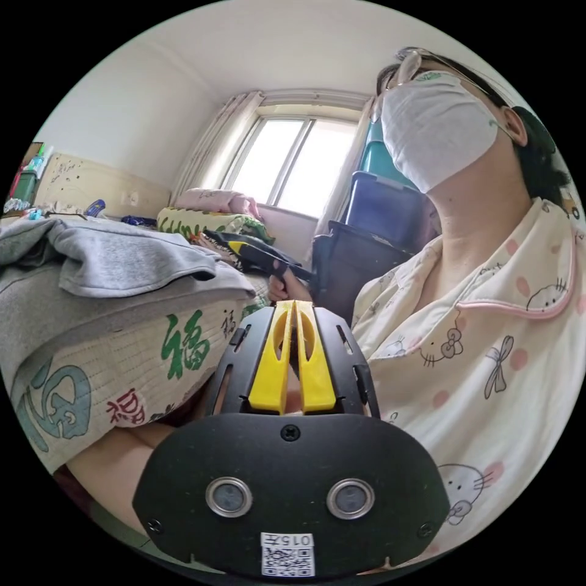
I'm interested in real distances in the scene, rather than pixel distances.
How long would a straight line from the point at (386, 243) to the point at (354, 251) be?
The vector from the point at (386, 243) to the point at (354, 251) has a length of 269 millimetres.

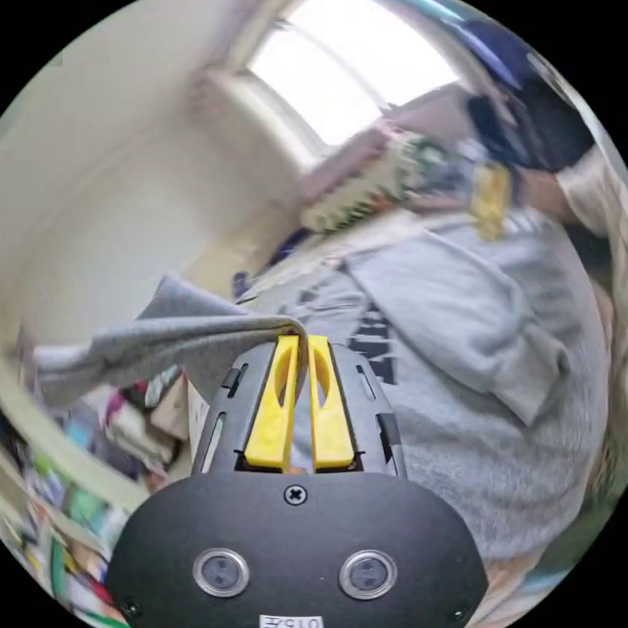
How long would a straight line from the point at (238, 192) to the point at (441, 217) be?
The vector from the point at (238, 192) to the point at (441, 217) has a length of 3688 millimetres.

